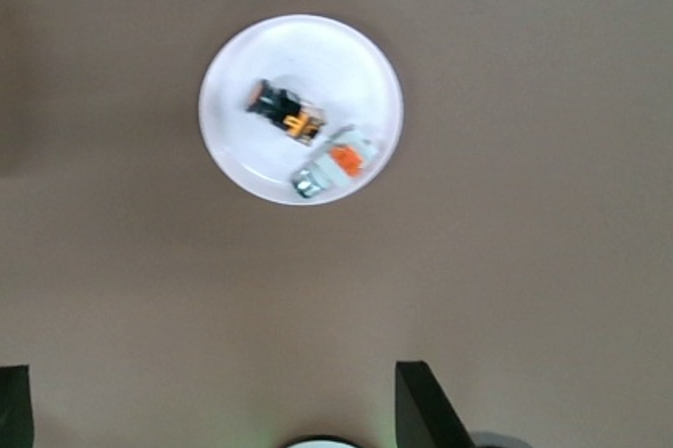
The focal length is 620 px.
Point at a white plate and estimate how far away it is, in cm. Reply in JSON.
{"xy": [316, 58], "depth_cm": 56.2}
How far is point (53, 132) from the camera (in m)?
0.621
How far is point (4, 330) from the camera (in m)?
0.719
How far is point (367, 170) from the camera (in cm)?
58.8
